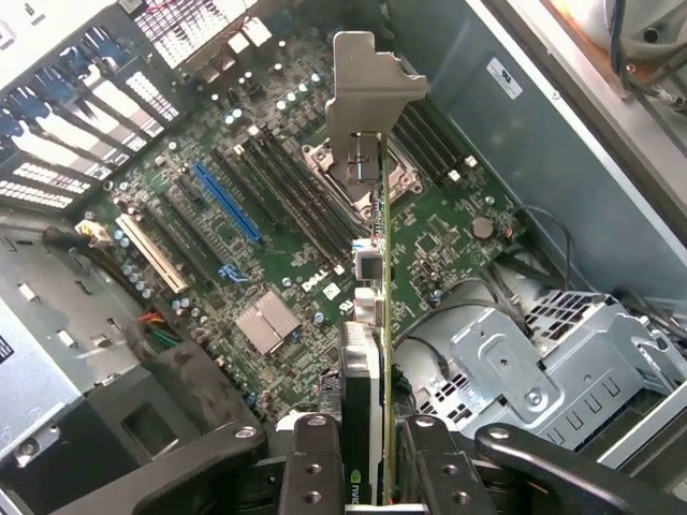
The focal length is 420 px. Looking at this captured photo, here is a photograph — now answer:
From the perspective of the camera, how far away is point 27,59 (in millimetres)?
240

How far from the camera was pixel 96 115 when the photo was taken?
308mm

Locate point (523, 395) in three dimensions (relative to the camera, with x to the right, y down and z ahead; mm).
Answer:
(135, 100, 314)

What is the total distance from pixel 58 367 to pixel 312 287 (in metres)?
0.206

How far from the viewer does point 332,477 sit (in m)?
0.080

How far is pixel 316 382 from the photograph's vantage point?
0.390 m

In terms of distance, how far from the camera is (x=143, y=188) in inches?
15.35

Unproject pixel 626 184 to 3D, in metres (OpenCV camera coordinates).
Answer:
(0.170, -0.047, 0.251)

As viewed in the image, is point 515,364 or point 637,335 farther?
point 515,364

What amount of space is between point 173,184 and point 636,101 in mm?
463

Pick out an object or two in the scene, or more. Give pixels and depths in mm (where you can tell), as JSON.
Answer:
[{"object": "silver drive cage", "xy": [526, 366], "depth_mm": 315}, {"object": "gpu", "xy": [383, 291]}, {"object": "motherboard", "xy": [429, 241], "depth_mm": 396}]

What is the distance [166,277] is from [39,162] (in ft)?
0.422

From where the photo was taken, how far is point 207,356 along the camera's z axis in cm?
36.1

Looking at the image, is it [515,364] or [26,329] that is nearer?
[26,329]

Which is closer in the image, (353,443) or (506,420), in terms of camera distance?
(353,443)

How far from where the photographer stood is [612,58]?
0.350 meters

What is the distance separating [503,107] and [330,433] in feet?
0.953

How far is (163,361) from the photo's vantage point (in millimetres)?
297
